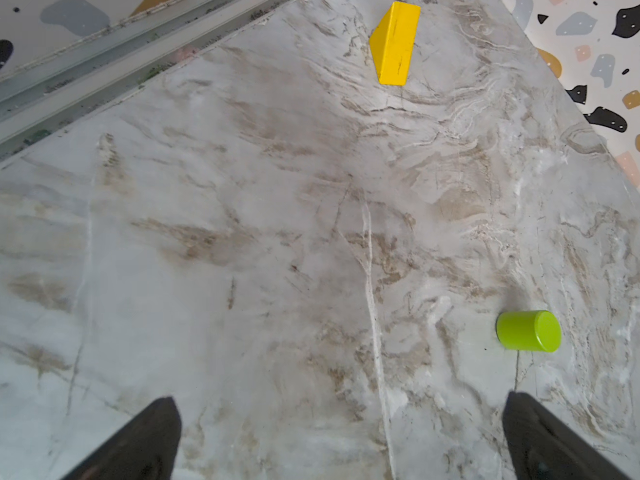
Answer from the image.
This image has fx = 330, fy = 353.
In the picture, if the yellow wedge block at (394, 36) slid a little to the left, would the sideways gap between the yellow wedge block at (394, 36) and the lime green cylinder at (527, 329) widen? yes
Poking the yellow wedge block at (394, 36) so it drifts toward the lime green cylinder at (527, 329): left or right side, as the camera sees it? left
